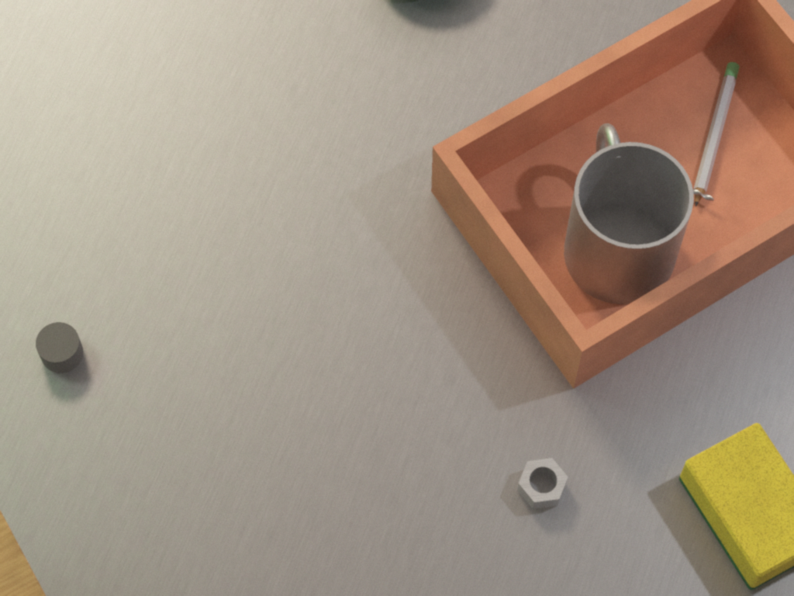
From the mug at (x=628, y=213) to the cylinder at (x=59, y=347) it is 0.46 meters.
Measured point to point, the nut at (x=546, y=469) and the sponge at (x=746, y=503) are 0.15 meters apart.
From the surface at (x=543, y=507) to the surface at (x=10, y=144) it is 0.52 meters.
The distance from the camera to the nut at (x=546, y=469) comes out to 1.41 meters.
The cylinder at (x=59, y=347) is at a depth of 1.44 meters.
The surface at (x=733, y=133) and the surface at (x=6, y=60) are 0.60 meters apart.
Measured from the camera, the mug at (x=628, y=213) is 1.50 meters away.
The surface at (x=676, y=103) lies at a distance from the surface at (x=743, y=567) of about 0.39 meters.
